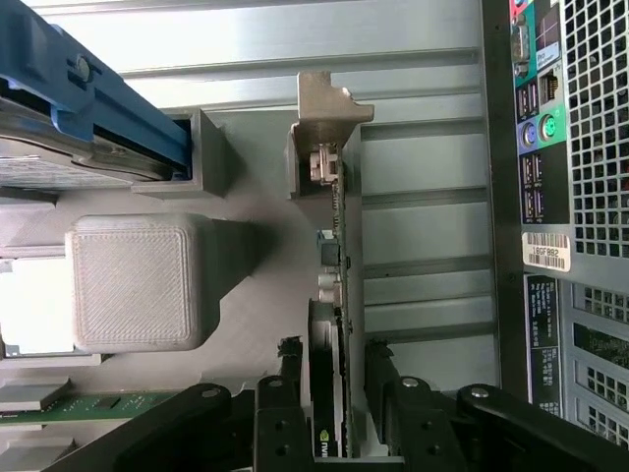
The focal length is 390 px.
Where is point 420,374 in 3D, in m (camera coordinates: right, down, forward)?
(0.062, 0.078, 0.226)

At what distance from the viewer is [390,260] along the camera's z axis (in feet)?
0.73

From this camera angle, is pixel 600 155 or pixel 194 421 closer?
pixel 194 421

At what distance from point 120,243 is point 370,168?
0.17m

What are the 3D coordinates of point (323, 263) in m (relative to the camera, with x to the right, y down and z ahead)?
(0.004, 0.009, 0.150)

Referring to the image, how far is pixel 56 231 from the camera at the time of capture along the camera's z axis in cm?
21.4

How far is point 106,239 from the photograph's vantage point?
7.7cm

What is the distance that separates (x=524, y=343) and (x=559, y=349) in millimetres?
19

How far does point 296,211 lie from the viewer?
8.56 inches

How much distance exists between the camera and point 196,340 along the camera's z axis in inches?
3.14

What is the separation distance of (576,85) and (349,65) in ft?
0.37

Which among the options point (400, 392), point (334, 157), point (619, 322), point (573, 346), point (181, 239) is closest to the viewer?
point (181, 239)

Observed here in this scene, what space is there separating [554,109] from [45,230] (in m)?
0.27

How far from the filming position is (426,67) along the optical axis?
0.22 metres

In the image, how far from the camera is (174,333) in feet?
0.26

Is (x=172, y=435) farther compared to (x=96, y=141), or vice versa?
(x=96, y=141)

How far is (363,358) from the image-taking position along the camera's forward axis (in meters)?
0.22

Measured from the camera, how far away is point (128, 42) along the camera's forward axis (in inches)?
8.56

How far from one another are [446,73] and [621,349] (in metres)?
0.16

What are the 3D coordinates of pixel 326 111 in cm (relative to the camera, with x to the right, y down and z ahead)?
(0.3, -3.2, 9.7)

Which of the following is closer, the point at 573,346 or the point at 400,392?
the point at 400,392

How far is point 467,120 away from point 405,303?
111 millimetres

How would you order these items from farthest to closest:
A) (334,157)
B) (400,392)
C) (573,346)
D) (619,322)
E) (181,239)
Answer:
(573,346), (619,322), (334,157), (400,392), (181,239)
